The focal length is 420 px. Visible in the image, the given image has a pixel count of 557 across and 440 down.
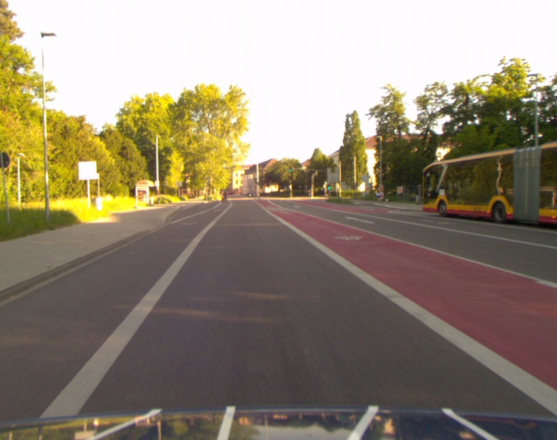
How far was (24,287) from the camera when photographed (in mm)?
7014

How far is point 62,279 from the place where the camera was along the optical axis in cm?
822

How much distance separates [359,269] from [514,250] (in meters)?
5.12

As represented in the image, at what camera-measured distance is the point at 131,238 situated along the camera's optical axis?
14.6 m

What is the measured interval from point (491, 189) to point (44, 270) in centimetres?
1894

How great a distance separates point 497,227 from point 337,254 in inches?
438

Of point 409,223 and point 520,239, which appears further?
point 409,223

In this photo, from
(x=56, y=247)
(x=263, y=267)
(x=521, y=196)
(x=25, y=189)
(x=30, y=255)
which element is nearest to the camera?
(x=263, y=267)

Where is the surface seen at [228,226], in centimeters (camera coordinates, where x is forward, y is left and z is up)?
(1960, 248, -29)

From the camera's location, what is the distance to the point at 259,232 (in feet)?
54.0

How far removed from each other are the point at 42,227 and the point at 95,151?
6367 cm

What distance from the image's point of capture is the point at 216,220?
959 inches

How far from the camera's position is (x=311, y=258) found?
10.2 m

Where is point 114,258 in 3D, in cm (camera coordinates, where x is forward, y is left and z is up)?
(1075, 440, -100)

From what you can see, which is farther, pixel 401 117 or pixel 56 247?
pixel 401 117

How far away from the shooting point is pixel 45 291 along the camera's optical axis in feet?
23.9

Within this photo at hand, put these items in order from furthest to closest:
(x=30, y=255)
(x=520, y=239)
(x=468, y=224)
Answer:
(x=468, y=224) → (x=520, y=239) → (x=30, y=255)

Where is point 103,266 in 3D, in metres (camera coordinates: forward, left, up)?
(9.69, 4.25, -1.10)

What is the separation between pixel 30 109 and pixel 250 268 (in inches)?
1434

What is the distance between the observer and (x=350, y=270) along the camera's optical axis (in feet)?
28.9

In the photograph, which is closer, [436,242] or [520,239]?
[436,242]

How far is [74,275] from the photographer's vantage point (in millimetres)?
8534

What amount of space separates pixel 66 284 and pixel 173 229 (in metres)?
11.3
